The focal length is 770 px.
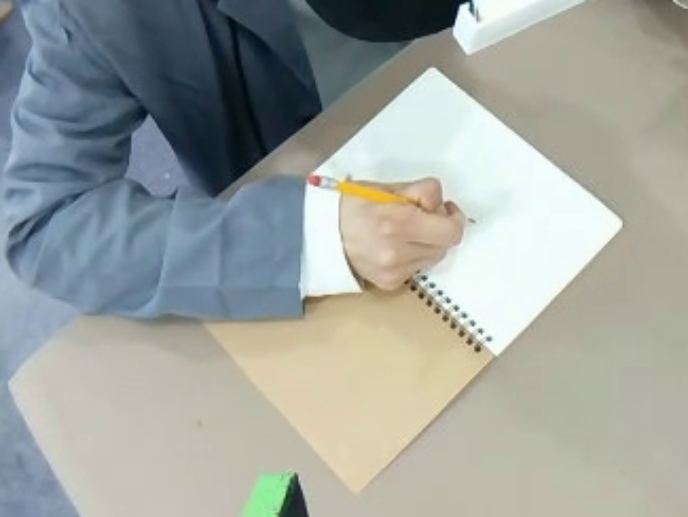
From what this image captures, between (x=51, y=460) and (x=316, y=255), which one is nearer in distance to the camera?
(x=316, y=255)

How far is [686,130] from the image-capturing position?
558 millimetres

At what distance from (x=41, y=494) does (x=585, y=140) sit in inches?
55.26

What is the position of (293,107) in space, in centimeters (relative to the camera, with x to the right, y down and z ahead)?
(-4.9, -14.1, 70.8)

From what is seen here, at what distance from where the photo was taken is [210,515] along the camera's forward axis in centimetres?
55.1

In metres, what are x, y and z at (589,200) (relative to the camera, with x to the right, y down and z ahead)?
(0.186, -0.044, 0.559)

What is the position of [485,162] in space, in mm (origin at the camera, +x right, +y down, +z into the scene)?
(110, -75, 587)

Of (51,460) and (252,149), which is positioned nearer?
(51,460)

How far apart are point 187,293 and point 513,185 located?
0.260 m

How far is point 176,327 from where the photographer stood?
0.603 metres

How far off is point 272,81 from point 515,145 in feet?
0.743

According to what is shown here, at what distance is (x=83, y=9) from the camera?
0.515 meters

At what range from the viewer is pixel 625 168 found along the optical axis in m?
0.561

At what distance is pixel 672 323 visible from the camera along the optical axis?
0.516m

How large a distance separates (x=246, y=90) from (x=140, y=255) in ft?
0.605

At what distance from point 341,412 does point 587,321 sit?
191mm

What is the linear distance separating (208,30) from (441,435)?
36.0 centimetres

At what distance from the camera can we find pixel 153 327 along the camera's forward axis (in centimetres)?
60.8

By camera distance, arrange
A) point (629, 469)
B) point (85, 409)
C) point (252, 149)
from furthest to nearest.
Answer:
point (252, 149), point (85, 409), point (629, 469)

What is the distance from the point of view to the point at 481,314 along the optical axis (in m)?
0.550

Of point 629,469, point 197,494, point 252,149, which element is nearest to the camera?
point 629,469

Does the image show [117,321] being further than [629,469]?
Yes

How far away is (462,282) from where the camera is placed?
56.1cm
